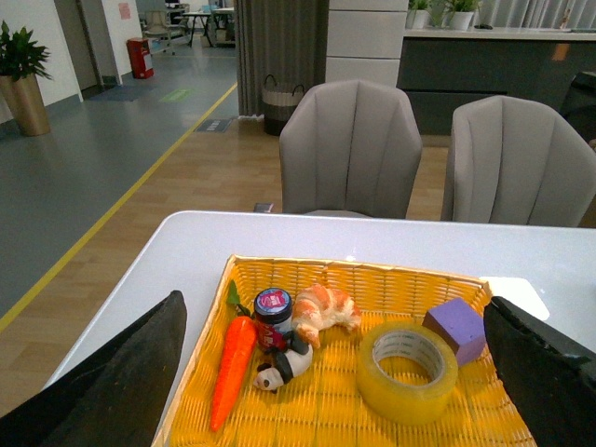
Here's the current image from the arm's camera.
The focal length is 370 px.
Where does the tape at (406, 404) sit relative to the end effector, in its frame, along all three axes (centimeters)? No need to be exact. Return JSON. Count left and down and forward as positive. Answer: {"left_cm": -11, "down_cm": 28, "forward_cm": 16}
How distant is the yellow basket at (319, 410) from the gripper fingertips (centimeters)? No need to be exact. Return JSON. Answer: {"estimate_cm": 37}
